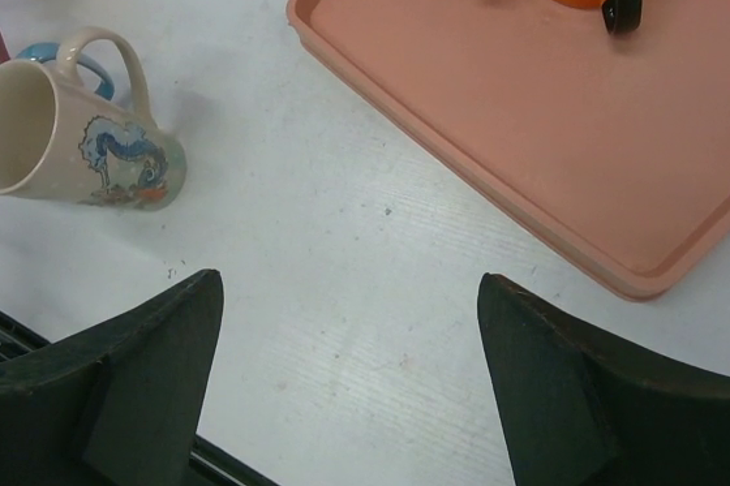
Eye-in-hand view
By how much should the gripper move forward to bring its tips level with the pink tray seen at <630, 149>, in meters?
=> 0.160
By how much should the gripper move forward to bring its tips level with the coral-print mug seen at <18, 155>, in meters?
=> 0.197
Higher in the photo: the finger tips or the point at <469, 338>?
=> The finger tips.
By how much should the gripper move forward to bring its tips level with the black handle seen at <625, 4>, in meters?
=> 0.202
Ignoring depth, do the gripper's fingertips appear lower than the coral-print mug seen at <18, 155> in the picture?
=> Yep.
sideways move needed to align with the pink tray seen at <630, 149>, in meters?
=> right: 0.174
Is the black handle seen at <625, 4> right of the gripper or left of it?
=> right
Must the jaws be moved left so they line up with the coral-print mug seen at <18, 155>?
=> Yep.
